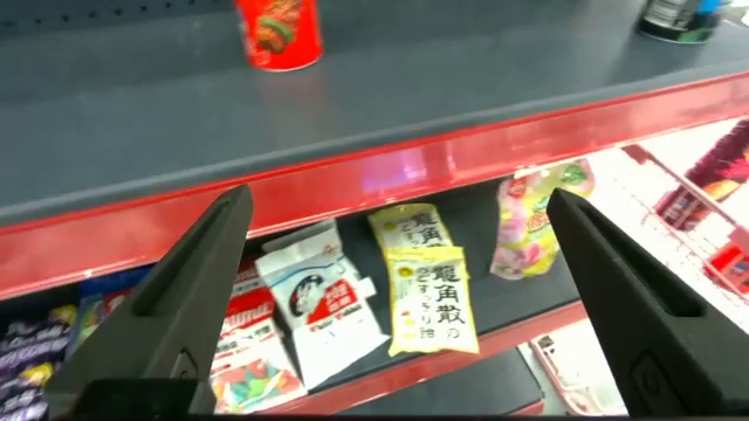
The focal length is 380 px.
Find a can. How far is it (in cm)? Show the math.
Location: (279, 22)
Edges: (241, 35), (321, 35)
Apparent span = 321 - 241 = 80 px
Real span: about 6.6 cm
Distance from the camera = focal length * real span / apparent span = 380 * 6.6 / 80 = 31.4 cm
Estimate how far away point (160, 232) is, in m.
0.234
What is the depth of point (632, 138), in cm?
31.1
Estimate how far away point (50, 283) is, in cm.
22.6
